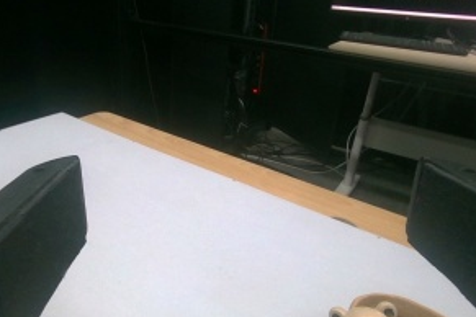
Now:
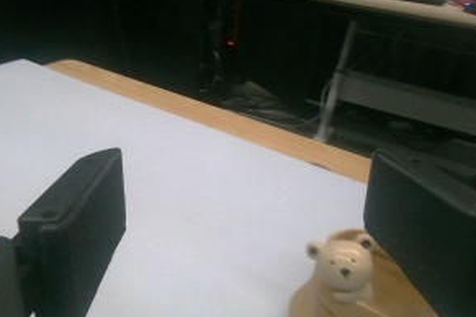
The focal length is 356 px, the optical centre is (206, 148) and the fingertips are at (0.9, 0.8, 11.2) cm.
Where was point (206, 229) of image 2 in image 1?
[229, 285]
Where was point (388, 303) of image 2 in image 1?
out of view
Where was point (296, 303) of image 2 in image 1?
out of view
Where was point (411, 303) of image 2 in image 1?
out of view
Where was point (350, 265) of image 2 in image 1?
out of view
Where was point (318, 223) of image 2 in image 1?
[343, 283]
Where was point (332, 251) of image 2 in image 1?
out of view
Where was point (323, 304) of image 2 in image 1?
out of view
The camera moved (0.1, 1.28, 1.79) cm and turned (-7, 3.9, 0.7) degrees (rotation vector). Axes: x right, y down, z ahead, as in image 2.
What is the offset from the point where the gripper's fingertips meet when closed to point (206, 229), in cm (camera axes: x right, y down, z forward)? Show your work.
Match in image 1: (229, 285)
Lens distortion: small
With the camera's turn undone = (229, 285) rotated by (7, -3.9, -0.7) degrees = (206, 237)
Disparity in y = 237 − 229 = 8 px, too small to triangulate
Estimated depth ≈ 33.0 cm
Right of the camera = (x − centre x) × depth ÷ focal length = (206 − 206) × 33.0 ÷ 356 = 0.0 cm
Down from the camera = (y − centre y) × depth ÷ focal length = (229 − 148) × 33.0 ÷ 356 = 7.5 cm
Offset = (right, down, depth) − fingertips = (0.0, 7.5, 33.0) − (0.9, 0.8, 11.2) = (-0.9, 6.7, 21.8) cm
Between the fingers? no
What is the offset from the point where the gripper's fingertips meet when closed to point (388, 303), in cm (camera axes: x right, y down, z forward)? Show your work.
Match in image 1: out of view, so can't triangulate
Estimated depth ≈ 23.0 cm
Right of the camera ≈ 11.9 cm
Down from the camera ≈ 10.1 cm
Offset = (right, down, depth) − fingertips = (11.9, 10.1, 23.0) − (0.9, 0.8, 11.2) = (11.0, 9.3, 11.8) cm
Between the fingers? no
